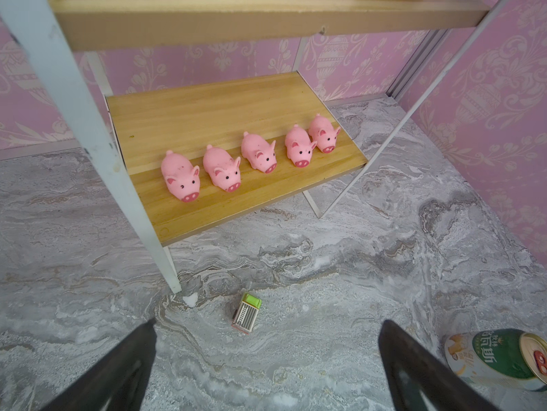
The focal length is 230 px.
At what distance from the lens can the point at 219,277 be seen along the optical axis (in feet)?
1.195

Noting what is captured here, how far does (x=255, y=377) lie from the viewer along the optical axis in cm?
31.5

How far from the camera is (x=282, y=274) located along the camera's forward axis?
39.2 centimetres

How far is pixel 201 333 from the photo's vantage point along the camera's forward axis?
324 millimetres

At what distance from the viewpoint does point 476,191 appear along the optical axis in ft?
2.173

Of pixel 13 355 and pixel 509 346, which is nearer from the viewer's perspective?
pixel 13 355

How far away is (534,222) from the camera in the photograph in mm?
585

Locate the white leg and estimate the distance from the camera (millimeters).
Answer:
(102, 142), 99 millimeters

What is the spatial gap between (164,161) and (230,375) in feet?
0.891

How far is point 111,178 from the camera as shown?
117 millimetres

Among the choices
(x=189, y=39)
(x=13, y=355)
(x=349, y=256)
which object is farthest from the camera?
(x=349, y=256)

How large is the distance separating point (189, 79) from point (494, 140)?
75.9 cm

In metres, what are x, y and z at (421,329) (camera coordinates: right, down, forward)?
(0.254, 0.199, 0.404)

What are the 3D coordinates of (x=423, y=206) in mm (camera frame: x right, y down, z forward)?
(350, 1, 548)

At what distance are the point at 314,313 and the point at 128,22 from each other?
0.388 metres

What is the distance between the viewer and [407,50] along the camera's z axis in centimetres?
66.6

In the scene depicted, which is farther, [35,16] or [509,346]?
[509,346]

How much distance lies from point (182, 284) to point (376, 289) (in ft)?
1.086
